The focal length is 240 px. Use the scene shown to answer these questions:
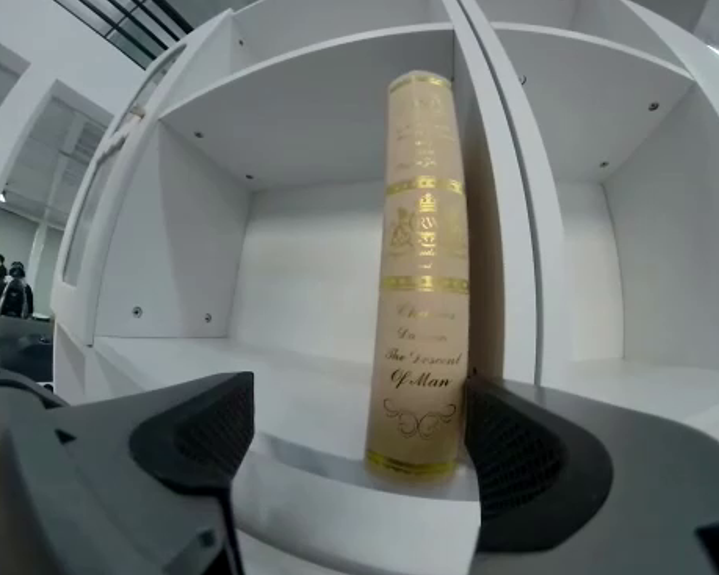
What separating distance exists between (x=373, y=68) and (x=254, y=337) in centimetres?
44.1

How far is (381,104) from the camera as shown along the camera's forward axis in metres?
0.224

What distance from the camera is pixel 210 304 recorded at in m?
0.381

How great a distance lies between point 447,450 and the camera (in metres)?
0.098

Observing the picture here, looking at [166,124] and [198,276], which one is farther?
[198,276]

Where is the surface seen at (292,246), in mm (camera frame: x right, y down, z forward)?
(-123, -73, 416)

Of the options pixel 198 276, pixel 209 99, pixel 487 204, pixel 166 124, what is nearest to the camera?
pixel 487 204

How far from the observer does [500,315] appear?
0.105 m

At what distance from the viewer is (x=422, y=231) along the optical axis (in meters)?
0.104

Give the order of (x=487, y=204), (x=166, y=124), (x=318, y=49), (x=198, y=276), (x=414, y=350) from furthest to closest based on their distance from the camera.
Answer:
1. (x=198, y=276)
2. (x=166, y=124)
3. (x=318, y=49)
4. (x=487, y=204)
5. (x=414, y=350)

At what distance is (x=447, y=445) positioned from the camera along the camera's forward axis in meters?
0.096

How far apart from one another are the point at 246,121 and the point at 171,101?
0.480 feet

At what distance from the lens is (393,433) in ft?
0.317

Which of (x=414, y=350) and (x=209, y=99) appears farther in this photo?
(x=209, y=99)

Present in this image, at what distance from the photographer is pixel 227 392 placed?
0.072 metres

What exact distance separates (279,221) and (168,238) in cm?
20.1

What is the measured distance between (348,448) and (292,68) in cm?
32.4

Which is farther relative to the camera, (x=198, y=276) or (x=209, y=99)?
(x=198, y=276)

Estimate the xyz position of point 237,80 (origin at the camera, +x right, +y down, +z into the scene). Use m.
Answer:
(-0.139, -0.228, 0.189)

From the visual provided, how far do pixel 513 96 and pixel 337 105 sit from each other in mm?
200

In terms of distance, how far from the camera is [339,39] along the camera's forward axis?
6.01 inches

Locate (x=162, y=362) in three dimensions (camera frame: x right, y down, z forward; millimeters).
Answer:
(-194, 80, 194)

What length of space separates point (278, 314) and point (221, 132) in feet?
1.011
